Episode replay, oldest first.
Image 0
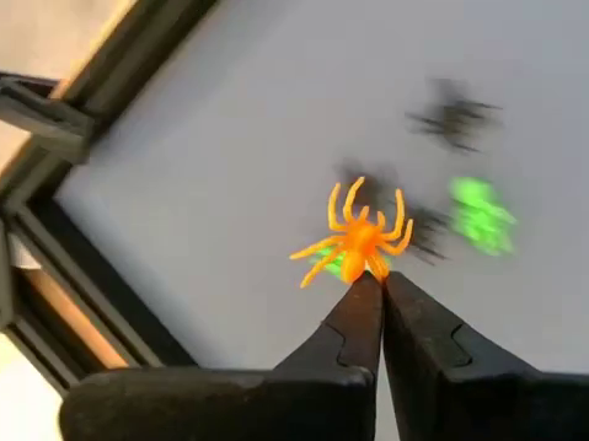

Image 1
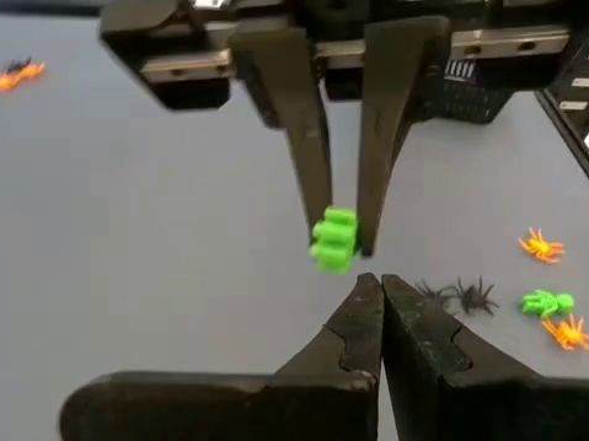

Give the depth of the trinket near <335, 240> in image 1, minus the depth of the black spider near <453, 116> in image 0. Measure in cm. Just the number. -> -4.6
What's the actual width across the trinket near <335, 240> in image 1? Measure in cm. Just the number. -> 1.5
